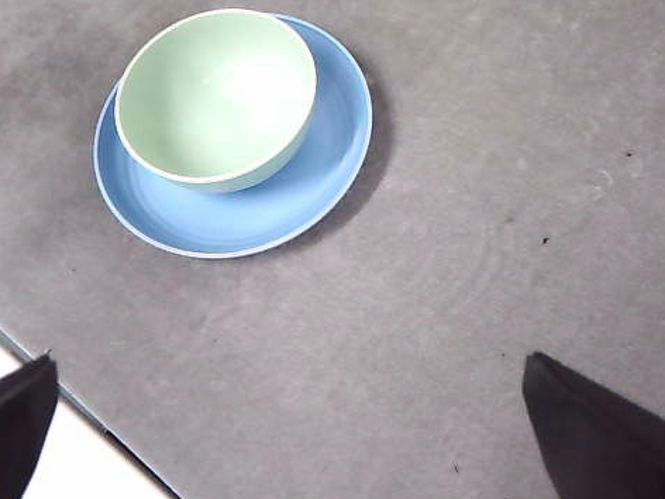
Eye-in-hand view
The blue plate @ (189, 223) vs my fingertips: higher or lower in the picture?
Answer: Higher
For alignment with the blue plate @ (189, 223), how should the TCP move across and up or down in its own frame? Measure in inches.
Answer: 2.8 to the left, 3.5 down
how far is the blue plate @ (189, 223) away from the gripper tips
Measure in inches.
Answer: 12.8
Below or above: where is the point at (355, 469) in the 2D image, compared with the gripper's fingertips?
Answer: Below
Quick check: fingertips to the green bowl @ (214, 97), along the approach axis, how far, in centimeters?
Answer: 36.7
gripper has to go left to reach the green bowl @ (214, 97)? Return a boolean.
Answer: True
